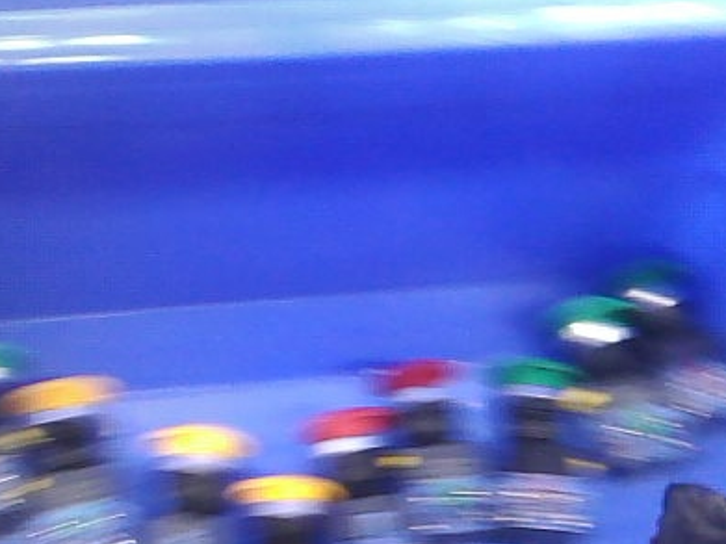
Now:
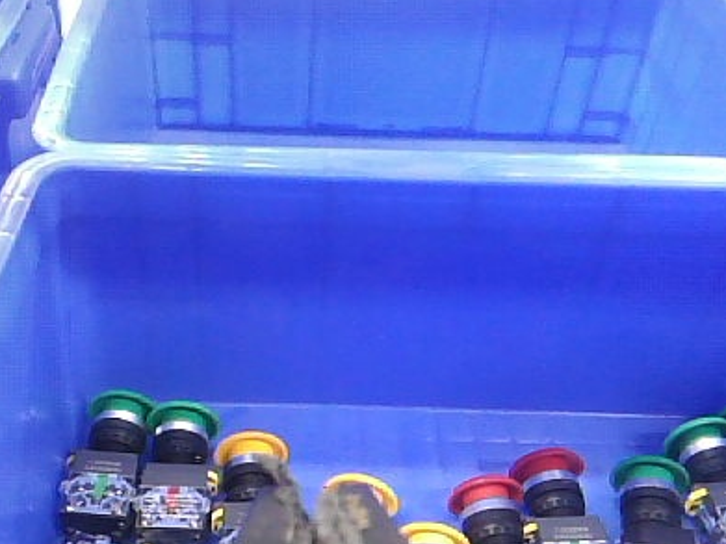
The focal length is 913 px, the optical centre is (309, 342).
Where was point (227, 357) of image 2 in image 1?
[18, 276]
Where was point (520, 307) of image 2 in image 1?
[380, 191]
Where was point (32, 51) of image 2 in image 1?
out of view
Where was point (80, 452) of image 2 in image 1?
out of view
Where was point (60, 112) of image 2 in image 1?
out of view
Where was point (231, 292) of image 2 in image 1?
out of view
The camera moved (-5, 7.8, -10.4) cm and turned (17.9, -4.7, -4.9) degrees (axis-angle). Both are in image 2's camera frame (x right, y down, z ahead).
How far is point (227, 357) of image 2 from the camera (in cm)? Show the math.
Same point in image 1: (18, 276)
Lens distortion: small
With the camera's turn undone = (18, 276) rotated by (-17.9, 4.7, 4.9) degrees = (88, 542)
Disparity in y = 542 − 357 = 185 px
Pixels from centre = 542 − 342 = 200 px
Depth = (focal length × move down − pixels from centre × move ahead) / disparity = (913 × 7.8 − 200 × (-10.4)) / 185 = (7121.4 − (-2080)) / 185 = 9201.4 / 185 = 49.7 cm
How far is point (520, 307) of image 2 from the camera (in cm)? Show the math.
Same point in image 1: (380, 191)
Lens distortion: small
With the camera's turn undone = (380, 191) rotated by (-17.9, 4.7, 4.9) degrees = (457, 488)
Disparity in y = 488 − 307 = 181 px
Pixels from centre = 488 − 342 = 146 px
Depth = (focal length × move down − pixels from centre × move ahead) / disparity = (913 × 7.8 − 146 × (-10.4)) / 181 = (7121.4 − (-1518.4)) / 181 = 8639.8 / 181 = 47.7 cm
